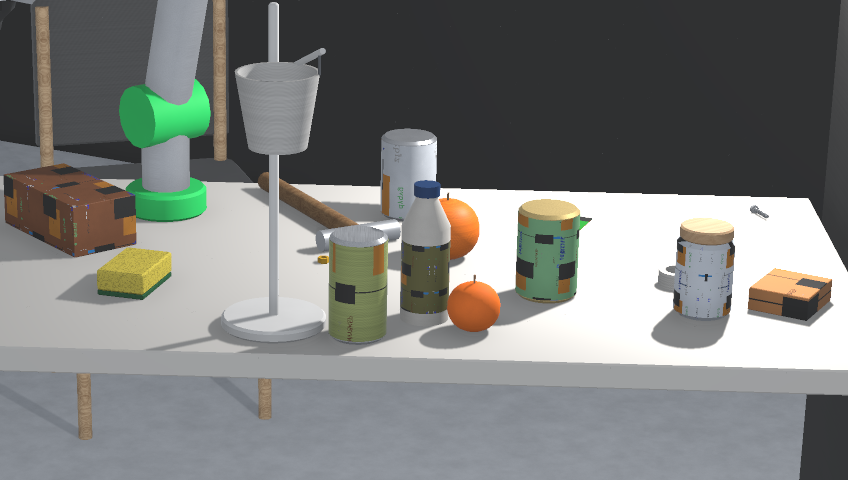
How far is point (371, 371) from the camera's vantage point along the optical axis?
2307 millimetres

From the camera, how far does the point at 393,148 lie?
274.2 cm

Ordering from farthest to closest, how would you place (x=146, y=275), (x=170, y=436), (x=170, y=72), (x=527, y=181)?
(x=527, y=181)
(x=170, y=436)
(x=170, y=72)
(x=146, y=275)

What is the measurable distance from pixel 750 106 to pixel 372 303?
3.103m

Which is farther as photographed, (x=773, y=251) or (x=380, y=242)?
(x=773, y=251)

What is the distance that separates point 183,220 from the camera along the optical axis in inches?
108.38

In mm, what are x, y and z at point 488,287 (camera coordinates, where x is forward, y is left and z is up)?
(2372, -74, -54)

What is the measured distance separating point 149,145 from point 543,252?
1.900ft

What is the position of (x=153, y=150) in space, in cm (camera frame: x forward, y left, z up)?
(273.6, 35.6, 11.8)

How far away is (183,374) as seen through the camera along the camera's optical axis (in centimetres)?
231.3

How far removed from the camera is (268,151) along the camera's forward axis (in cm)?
218.8

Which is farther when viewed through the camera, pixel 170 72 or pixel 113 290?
pixel 170 72

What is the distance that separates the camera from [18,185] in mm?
2677

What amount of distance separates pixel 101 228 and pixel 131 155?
3.586 metres

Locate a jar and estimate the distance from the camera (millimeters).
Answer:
[704, 269], 2410 millimeters

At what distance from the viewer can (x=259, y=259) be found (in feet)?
8.562

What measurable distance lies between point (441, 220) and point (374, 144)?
342.5 centimetres

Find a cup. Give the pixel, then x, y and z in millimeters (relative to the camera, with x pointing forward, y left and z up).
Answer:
[277,105], at (2163, 152, 140)

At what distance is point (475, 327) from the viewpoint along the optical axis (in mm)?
2363
